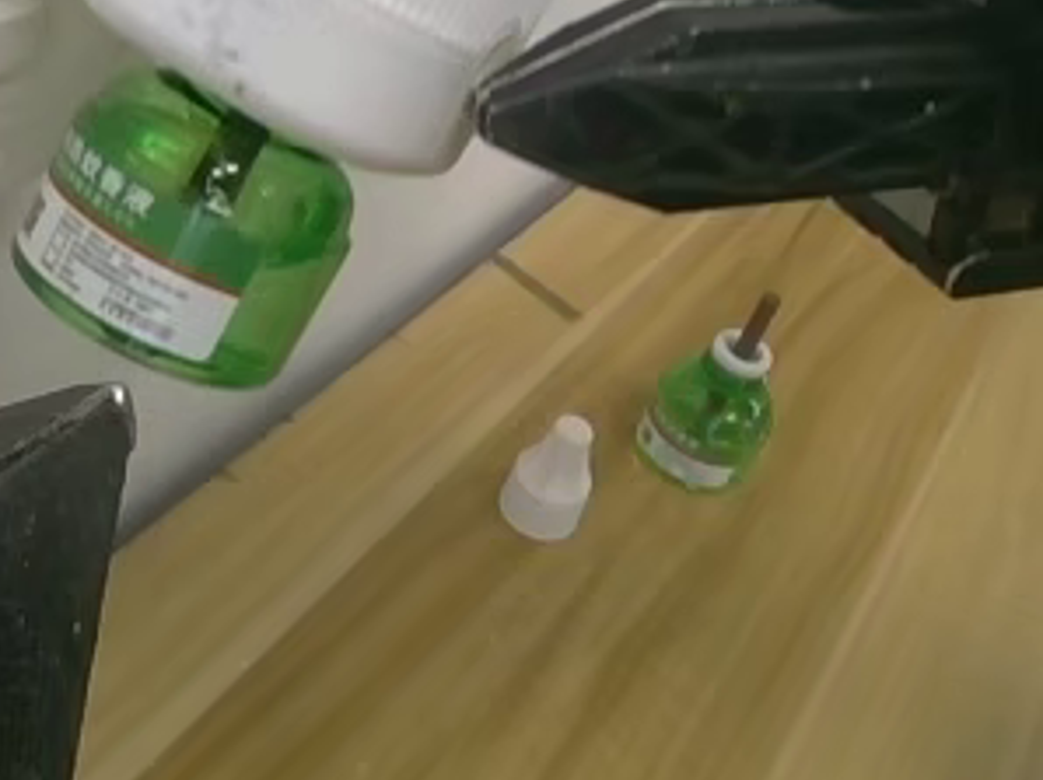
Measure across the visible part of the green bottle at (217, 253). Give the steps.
Physical size ≈ 4.3 cm
Opposite edges: (58, 163), (317, 310)
Apparent size = √((317 - 58)² + (310 - 163)²) = 298 px
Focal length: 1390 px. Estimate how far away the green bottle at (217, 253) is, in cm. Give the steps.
Distance = focal length × physical size / apparent size = 1390 × 4.3 / 298 = 20.1 cm
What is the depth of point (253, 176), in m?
0.192
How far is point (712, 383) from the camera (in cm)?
49.0
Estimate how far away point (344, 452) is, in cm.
46.9
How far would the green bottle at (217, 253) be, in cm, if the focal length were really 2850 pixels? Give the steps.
Distance = focal length × physical size / apparent size = 2850 × 4.3 / 298 = 41.1 cm
